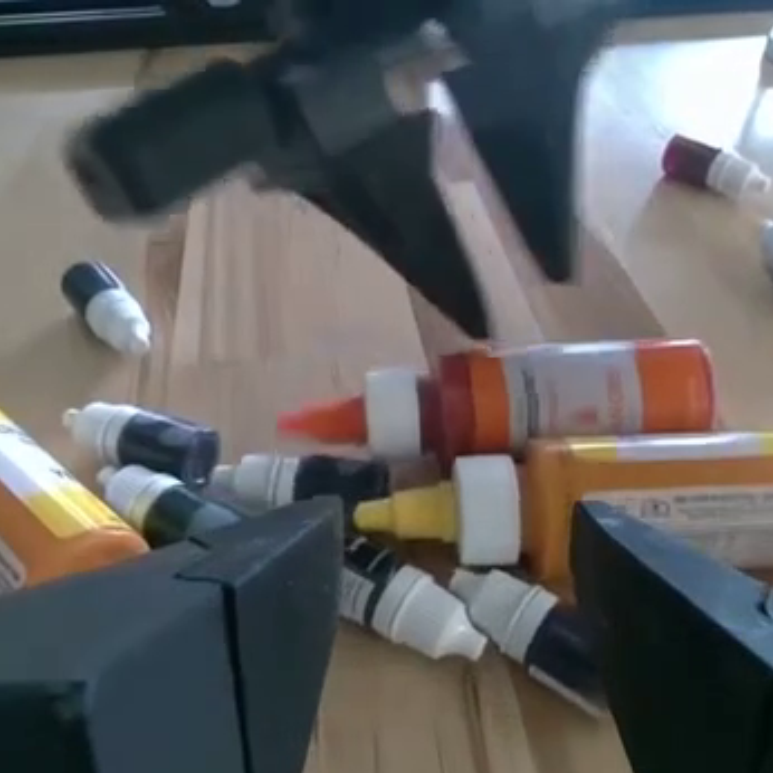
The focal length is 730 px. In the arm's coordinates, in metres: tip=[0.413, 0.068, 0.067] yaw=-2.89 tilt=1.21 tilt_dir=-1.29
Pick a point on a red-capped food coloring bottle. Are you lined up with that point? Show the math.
Red-capped food coloring bottle: at (506, 398)
Spot straight below the gripper: (467, 744)
Offset right in the picture ≈ 0.015 m
Offset up in the picture ≈ 0.075 m
Picture right, in the arm's axes = (cos(yaw), sin(yaw)) = (cos(-2.89), sin(-2.89)) = (-0.969, -0.249)
Picture up, in the arm's axes = (-sin(yaw), cos(yaw)) = (0.249, -0.969)
Move = offset right * picture right + offset up * picture up = 0.015 * (-0.969, -0.249) + 0.075 * (0.249, -0.969) = (0.004, -0.076) m
Target = tip + move = (0.413, 0.068) + (0.004, -0.076) = (0.417, -0.008) m
Distance to move = sqrt(0.004^2 + (-0.076)^2) = 0.076 m
Lined up (within 0.02 m)? 0.076 >= 0.02, so no
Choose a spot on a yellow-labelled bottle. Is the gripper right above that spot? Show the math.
Yellow-labelled bottle: at (754, 492)
Spot straight below the gripper: (467, 744)
Offset right in the picture ≈ 0.073 m
Offset up in the picture ≈ 0.048 m
Picture right, in the arm's axes = (cos(yaw), sin(yaw)) = (cos(-2.89), sin(-2.89)) = (-0.969, -0.249)
Picture up, in the arm's axes = (-sin(yaw), cos(yaw)) = (0.249, -0.969)
Move = offset right * picture right + offset up * picture up = 0.073 * (-0.969, -0.249) + 0.048 * (0.249, -0.969) = (-0.059, -0.065) m
Target = tip + move = (0.413, 0.068) + (-0.059, -0.065) = (0.354, 0.003) m
Distance to move = sqrt((-0.059)^2 + (-0.065)^2) = 0.088 m
Lined up (within 0.02 m)? 0.088 >= 0.02, so no
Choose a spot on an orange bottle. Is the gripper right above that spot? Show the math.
Orange bottle: at (18, 528)
Spot straight below the gripper: (467, 744)
Offset right in the picture ≈ -0.098 m
Offset up in the picture ≈ 0.032 m
Picture right, in the arm's axes = (cos(yaw), sin(yaw)) = (cos(-2.89), sin(-2.89)) = (-0.969, -0.249)
Picture up, in the arm's axes = (-sin(yaw), cos(yaw)) = (0.249, -0.969)
Move = offset right * picture right + offset up * picture up = -0.098 * (-0.969, -0.249) + 0.032 * (0.249, -0.969) = (0.103, -0.007) m
Target = tip + move = (0.413, 0.068) + (0.103, -0.007) = (0.516, 0.061) m
Distance to move = sqrt(0.103^2 + (-0.007)^2) = 0.103 m
Lined up (within 0.02 m)? 0.103 >= 0.02, so no
